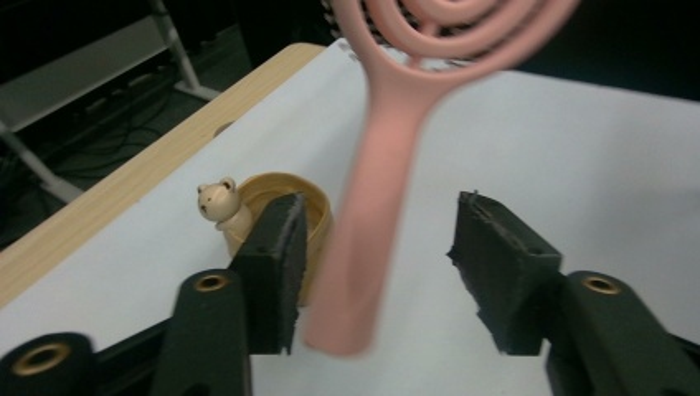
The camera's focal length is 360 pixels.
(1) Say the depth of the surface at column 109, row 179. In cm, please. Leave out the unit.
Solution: 43.6
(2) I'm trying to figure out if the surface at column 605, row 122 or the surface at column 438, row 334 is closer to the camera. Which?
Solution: surface at column 438, row 334
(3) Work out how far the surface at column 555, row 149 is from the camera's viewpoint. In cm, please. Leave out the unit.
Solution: 37.8
